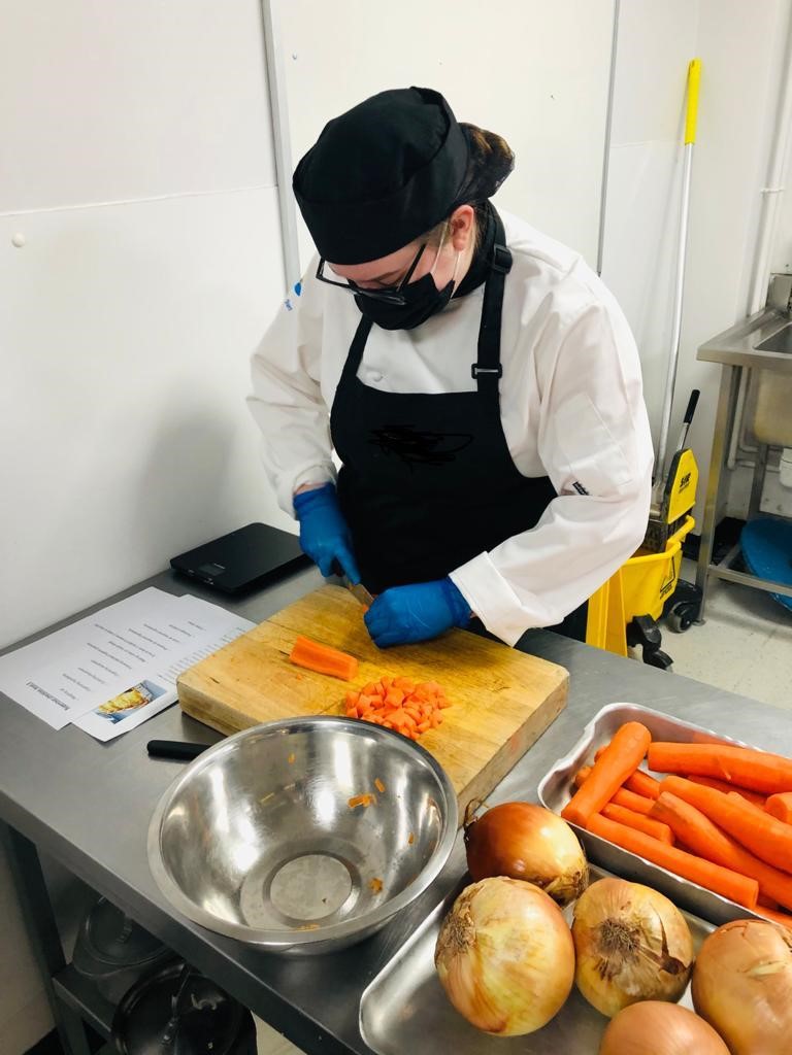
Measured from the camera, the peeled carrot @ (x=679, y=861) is 1.06m away.
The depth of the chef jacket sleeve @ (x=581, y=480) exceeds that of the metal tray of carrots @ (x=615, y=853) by 0.22m.
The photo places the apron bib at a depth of 1.38m.
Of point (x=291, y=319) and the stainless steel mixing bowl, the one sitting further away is point (x=291, y=319).
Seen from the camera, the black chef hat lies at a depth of 1.14m.
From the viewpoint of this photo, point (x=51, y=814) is 1.18m away.
